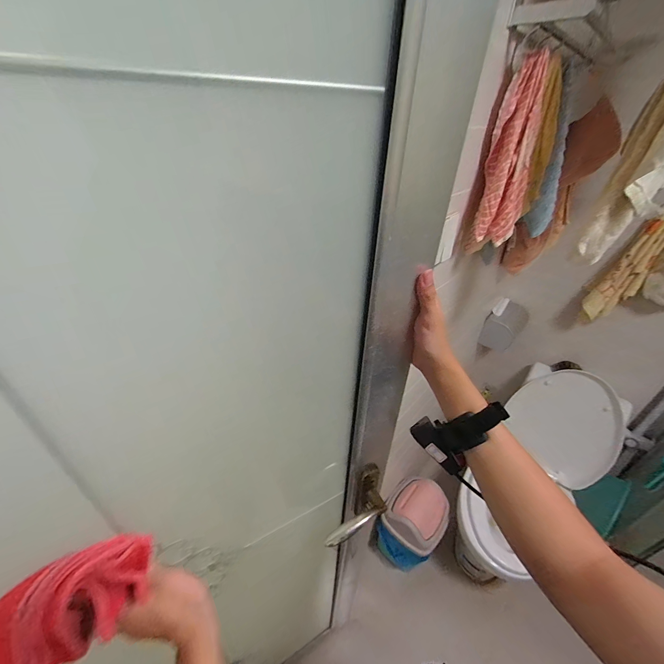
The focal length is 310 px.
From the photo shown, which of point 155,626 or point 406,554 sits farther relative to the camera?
point 406,554

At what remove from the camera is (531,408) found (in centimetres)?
128.8

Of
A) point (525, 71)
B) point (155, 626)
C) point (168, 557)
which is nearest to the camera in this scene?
point (155, 626)

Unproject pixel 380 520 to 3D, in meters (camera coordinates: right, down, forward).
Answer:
(0.185, 0.721, 1.183)

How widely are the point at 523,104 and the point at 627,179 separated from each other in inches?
7.95

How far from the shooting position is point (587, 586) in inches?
10.72

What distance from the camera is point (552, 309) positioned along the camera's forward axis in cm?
122.2

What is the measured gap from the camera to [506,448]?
341 millimetres

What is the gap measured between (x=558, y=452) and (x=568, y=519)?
1.26 metres

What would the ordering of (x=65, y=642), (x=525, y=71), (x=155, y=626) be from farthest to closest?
1. (x=525, y=71)
2. (x=155, y=626)
3. (x=65, y=642)

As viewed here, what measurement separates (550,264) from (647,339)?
373 millimetres

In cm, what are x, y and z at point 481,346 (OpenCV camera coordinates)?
(67.9, 6.3, 140.2)

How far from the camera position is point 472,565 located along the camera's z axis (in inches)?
47.04

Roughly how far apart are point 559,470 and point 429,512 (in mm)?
650

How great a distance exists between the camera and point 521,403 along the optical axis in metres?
1.31

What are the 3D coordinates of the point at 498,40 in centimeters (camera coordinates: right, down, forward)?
(26.5, -46.1, 49.1)

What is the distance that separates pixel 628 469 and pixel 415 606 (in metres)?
0.95

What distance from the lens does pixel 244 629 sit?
103.5 centimetres

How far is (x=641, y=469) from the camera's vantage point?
1.12 meters

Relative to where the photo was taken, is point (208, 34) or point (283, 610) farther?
point (283, 610)

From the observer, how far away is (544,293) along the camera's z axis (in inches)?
47.07

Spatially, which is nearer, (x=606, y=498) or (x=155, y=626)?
(x=155, y=626)

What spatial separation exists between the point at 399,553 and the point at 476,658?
1.320 feet
